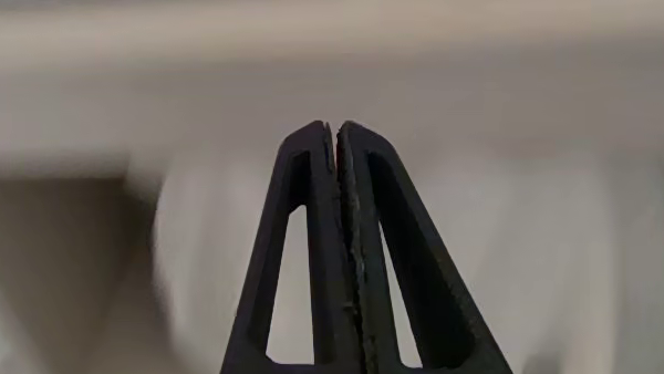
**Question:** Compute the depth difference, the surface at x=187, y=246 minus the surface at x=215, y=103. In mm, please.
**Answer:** 236

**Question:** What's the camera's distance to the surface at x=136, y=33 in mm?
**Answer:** 482

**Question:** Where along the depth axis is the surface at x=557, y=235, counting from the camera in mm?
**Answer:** 682

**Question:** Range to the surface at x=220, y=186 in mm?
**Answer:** 694

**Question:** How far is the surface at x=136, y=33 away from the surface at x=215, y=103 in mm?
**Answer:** 72

